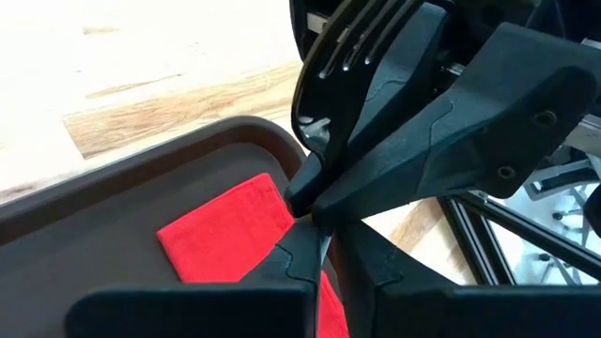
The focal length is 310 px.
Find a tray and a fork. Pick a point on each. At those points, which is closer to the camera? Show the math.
Tray: at (80, 245), depth: about 21.5 cm
Fork: at (339, 101), depth: about 9.5 cm
Comparison: 9.5 < 21.5
Closer to the camera: fork
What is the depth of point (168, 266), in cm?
24.5
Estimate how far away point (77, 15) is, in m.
0.245
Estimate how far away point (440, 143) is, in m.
0.096
